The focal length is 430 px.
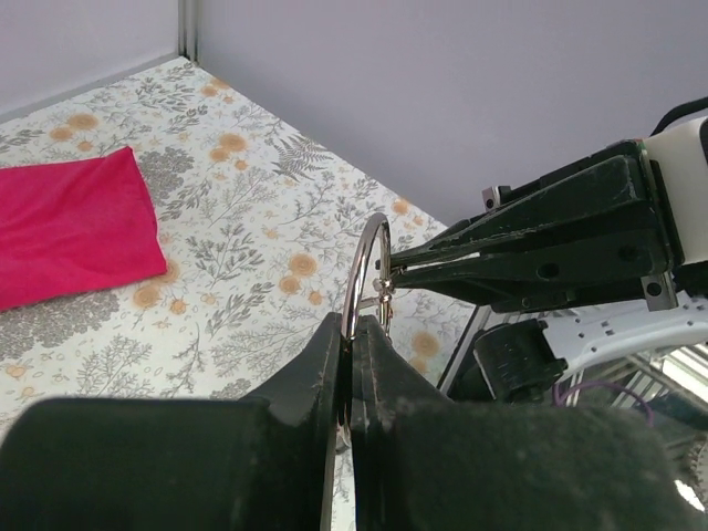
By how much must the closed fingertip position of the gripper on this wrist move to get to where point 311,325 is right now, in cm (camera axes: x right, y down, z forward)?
(-5.5, 5.2, 40.9)

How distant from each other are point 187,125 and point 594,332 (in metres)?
0.665

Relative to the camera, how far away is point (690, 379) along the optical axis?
0.714m

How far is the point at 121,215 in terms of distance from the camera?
0.548m

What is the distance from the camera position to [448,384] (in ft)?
1.848

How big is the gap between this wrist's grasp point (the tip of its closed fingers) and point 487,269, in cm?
8.8

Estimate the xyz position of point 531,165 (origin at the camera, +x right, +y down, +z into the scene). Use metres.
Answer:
(0.274, -0.166, 0.672)

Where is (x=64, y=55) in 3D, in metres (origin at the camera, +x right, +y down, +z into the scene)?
(-0.450, -0.332, 0.655)

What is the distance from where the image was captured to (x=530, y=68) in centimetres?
59.2

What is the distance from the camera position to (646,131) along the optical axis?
0.570 m

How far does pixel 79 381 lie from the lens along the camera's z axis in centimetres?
43.9

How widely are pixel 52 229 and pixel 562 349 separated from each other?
0.597 meters

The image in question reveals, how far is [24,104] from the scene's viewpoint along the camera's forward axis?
0.634m

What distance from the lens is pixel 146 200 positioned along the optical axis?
22.87 inches

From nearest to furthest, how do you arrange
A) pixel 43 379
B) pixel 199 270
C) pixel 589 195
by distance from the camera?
pixel 589 195 → pixel 43 379 → pixel 199 270

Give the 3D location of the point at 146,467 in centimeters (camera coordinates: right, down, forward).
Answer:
(-1.5, 1.4, 3.0)

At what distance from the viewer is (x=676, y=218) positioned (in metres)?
0.178

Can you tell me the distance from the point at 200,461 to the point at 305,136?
801 millimetres

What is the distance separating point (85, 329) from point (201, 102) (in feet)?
1.508

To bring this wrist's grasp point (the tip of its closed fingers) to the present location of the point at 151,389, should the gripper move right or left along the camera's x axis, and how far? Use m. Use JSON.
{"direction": "left", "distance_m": 0.215}

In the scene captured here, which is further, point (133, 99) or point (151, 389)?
point (133, 99)

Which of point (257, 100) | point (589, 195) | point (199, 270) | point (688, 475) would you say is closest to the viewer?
point (589, 195)

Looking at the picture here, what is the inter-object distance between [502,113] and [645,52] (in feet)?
0.607

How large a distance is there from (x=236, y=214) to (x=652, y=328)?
53.9 centimetres

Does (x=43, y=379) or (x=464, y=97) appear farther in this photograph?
(x=464, y=97)

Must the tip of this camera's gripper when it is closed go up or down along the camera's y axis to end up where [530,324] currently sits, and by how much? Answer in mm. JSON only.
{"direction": "down", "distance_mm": 39}

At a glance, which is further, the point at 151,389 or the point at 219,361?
the point at 219,361
